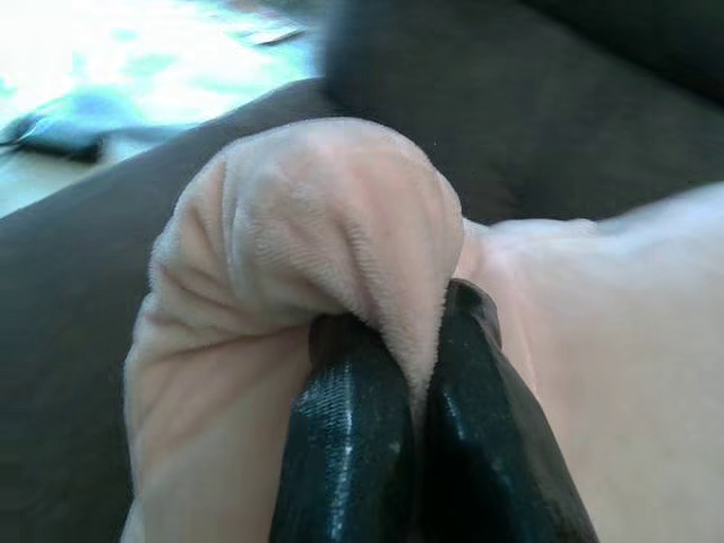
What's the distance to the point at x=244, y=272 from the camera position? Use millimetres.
about 83 millimetres

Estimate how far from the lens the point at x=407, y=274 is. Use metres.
about 0.067 metres

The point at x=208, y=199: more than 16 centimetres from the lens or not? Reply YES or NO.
NO

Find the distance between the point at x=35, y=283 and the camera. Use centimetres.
about 27.3 centimetres

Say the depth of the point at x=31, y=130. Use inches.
about 31.7 inches

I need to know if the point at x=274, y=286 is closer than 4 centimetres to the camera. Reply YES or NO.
NO

